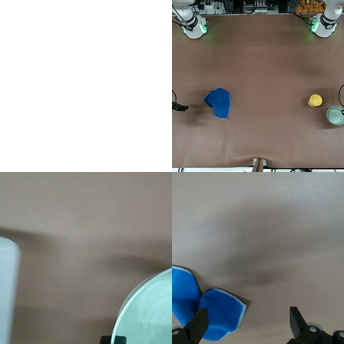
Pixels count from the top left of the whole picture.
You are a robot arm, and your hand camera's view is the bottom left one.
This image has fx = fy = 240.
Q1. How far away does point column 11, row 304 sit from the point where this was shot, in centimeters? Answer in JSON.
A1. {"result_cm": 22.7}

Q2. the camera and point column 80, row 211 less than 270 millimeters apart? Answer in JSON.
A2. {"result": true}

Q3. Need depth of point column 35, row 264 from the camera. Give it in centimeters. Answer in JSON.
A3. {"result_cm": 22.2}

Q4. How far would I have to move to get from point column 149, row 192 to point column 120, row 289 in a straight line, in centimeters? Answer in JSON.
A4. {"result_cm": 8.7}

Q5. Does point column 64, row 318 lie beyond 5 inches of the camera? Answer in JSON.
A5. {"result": true}

